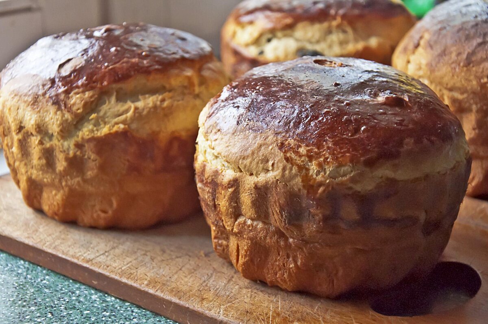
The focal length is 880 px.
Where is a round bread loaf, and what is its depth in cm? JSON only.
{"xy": [329, 173], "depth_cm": 39.6}
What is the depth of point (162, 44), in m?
0.504
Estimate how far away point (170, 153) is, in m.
0.491
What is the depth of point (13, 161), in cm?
51.4
